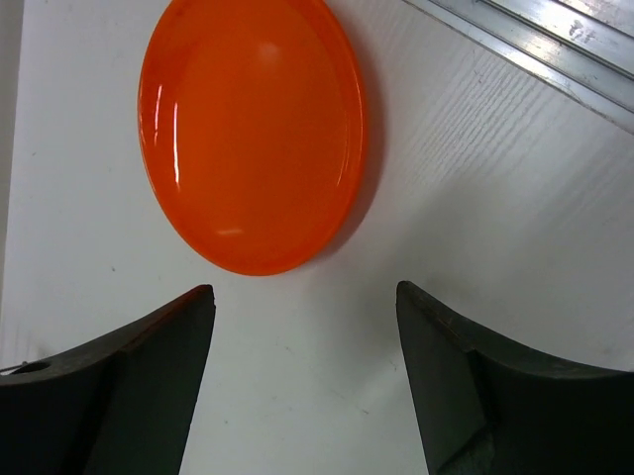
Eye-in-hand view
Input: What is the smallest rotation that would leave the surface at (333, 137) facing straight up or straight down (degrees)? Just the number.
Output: 11
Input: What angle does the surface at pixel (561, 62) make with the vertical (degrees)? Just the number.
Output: 83
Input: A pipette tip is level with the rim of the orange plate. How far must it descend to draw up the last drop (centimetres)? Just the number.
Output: 1.0
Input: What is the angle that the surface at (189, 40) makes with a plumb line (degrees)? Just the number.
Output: 73
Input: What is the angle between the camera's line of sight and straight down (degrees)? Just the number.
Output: 34
